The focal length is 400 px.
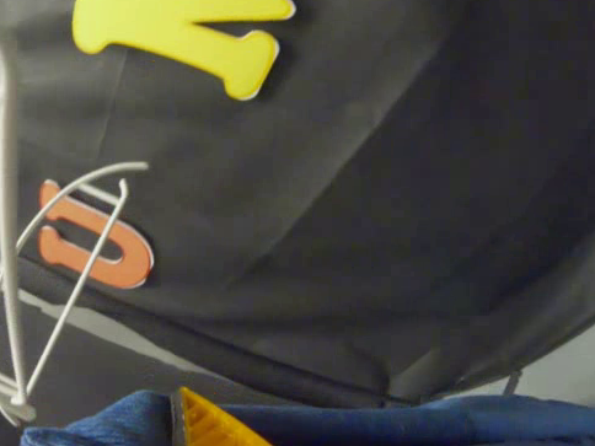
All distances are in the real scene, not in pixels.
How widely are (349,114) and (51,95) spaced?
456 mm

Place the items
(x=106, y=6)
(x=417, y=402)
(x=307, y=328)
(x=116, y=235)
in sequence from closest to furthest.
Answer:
(x=106, y=6)
(x=116, y=235)
(x=307, y=328)
(x=417, y=402)

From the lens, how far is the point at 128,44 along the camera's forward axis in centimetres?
45.3

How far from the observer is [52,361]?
780mm

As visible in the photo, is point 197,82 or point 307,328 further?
point 307,328

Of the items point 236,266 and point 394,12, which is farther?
point 236,266

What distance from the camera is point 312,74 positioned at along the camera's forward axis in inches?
19.38

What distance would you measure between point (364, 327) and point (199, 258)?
42.6cm

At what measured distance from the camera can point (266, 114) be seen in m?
0.537

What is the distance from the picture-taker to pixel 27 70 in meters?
0.469

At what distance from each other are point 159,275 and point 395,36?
0.673 m

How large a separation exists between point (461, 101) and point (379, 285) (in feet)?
1.427

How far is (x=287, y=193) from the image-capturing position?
63.2cm

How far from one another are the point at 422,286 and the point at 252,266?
35.7 centimetres

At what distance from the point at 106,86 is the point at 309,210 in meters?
0.388

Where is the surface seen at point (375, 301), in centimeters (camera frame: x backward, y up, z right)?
(-81.9, -18.2, 17.3)

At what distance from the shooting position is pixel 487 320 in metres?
0.880

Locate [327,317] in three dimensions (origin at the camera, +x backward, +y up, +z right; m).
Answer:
(-0.859, -0.233, 0.076)

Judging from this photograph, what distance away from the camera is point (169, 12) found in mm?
419

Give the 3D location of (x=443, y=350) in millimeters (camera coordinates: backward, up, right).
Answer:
(-983, -371, 423)

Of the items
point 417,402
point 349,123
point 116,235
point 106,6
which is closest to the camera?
point 106,6

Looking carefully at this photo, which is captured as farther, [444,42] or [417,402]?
[417,402]

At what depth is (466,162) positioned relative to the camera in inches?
22.70
